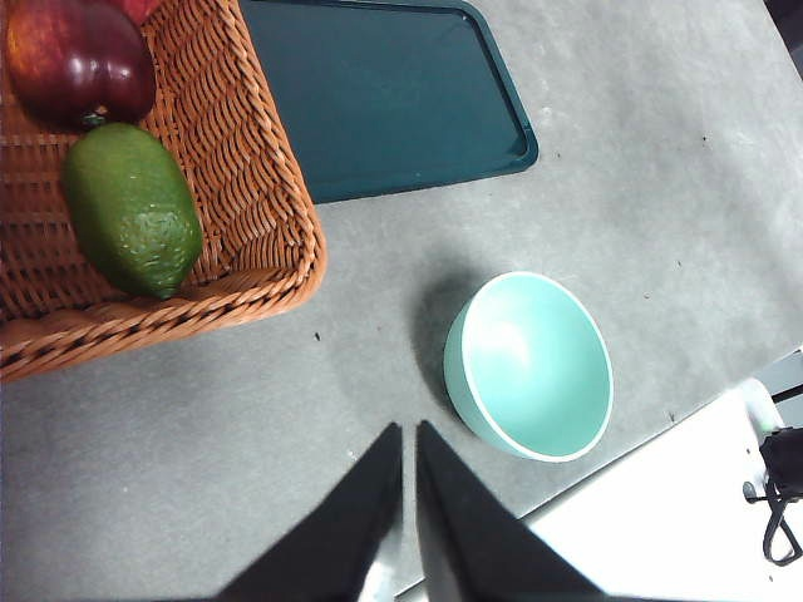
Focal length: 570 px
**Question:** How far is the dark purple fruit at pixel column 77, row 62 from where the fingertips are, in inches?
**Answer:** About 9.8 in.

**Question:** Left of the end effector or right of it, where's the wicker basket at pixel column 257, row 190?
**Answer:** Left, that's it.

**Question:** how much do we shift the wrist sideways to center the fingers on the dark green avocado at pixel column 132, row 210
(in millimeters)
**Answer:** For the dark green avocado at pixel column 132, row 210: 125 mm left.

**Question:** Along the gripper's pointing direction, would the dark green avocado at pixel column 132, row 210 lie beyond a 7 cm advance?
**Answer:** yes

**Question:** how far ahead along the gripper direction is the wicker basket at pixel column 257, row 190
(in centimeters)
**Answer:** It's 20.5 cm.

